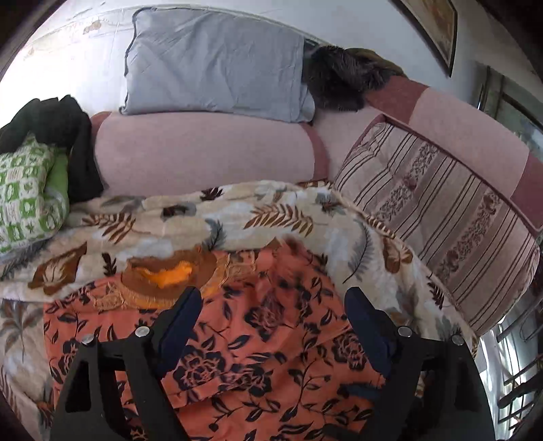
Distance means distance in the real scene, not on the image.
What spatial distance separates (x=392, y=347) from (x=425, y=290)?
1.576ft

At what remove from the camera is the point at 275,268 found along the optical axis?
1.194 ft

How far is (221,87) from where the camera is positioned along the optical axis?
46.9 centimetres

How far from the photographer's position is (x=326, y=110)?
724 millimetres

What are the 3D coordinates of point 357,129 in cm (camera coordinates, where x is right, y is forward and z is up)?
(31.7, 64.7, 37.8)

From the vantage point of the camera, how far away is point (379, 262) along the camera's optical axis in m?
0.462

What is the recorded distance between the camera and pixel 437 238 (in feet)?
1.466

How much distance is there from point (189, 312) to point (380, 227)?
1.959 ft

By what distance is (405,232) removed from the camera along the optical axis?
0.518 m

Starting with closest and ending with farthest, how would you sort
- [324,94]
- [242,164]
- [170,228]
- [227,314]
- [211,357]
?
[211,357], [227,314], [170,228], [242,164], [324,94]

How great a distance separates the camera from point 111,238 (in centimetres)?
31.8

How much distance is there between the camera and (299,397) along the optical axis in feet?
0.666

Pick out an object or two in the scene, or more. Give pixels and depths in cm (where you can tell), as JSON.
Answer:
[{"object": "pink sofa", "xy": [204, 153], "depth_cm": 45.9}, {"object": "green patterned cushion", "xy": [27, 190]}, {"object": "grey pillow", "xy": [217, 64], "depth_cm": 42.6}, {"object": "striped cushion", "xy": [441, 204], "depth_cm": 44.1}]

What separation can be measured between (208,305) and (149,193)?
310 mm

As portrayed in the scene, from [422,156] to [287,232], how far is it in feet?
1.643

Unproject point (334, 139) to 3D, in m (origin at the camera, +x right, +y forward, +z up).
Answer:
(0.239, 0.702, 0.351)

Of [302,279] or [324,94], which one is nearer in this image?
[302,279]

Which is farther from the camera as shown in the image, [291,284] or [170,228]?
[170,228]
